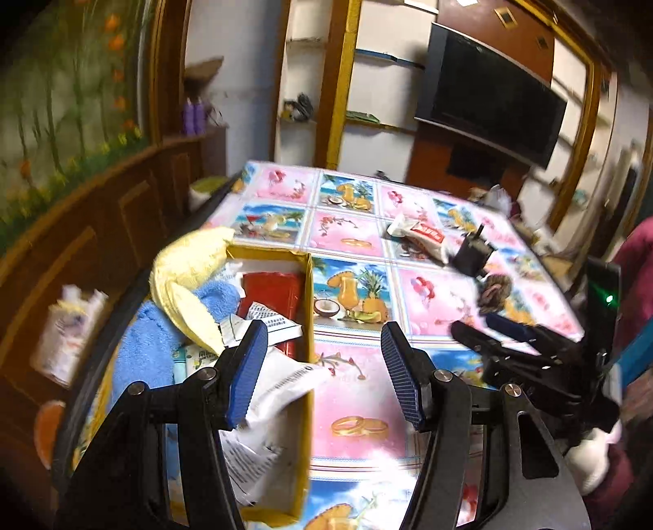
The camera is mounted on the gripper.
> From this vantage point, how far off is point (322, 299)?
Approximately 12.4 in.
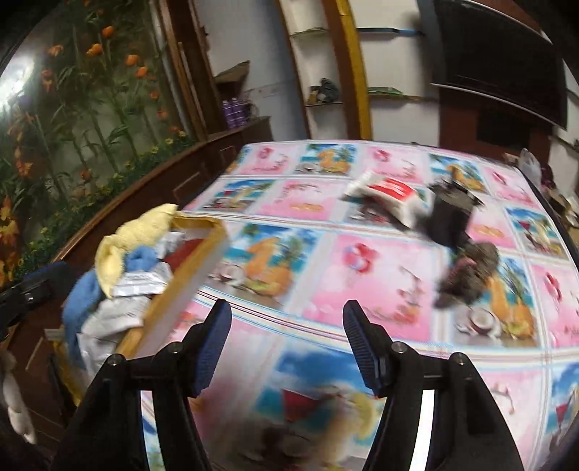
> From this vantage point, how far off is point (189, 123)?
Approximately 44.5 in.
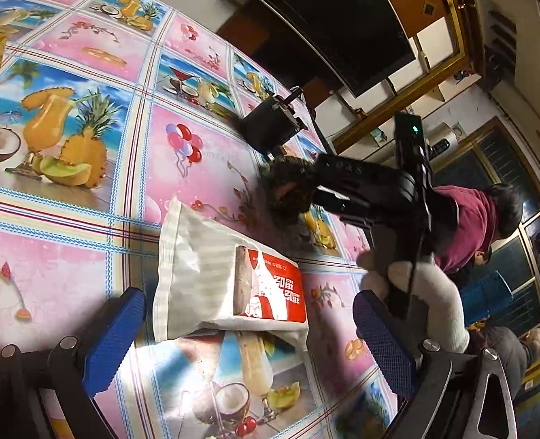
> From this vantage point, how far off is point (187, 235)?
Approximately 4.7 in.
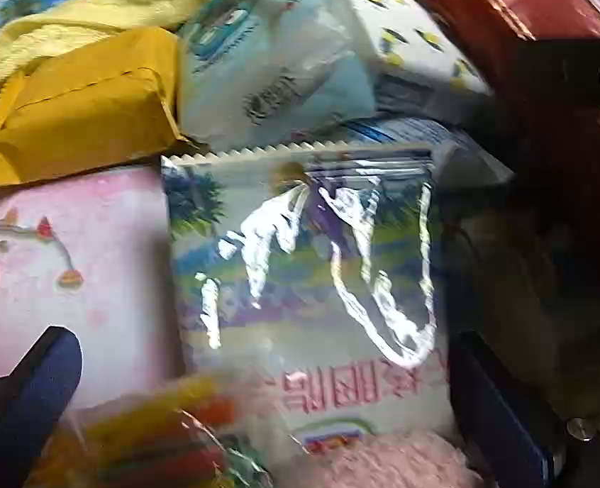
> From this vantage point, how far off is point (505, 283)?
Approximately 5.1 in.
